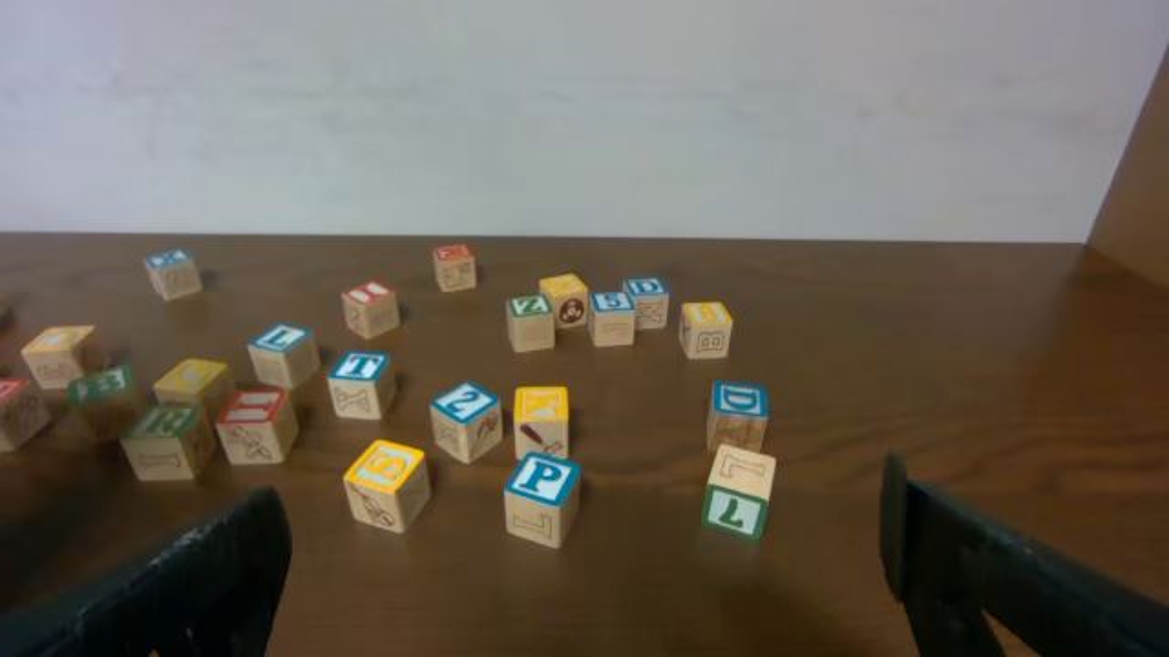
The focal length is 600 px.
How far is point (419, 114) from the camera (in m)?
0.562
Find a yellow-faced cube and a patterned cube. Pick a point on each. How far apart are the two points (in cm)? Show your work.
Yellow-faced cube: at (704, 327), depth ≈ 42.7 cm
Patterned cube: at (464, 409), depth ≈ 33.5 cm
Gap across the image ≈ 16.1 cm
Depth gap = 42.7 - 33.5 = 9.2 cm
Total distance = √(gap across the image² + depth gap²) = √(16.1² + 9.2²) = 18.5 cm
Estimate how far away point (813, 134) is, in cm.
58.5
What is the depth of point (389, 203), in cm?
60.6
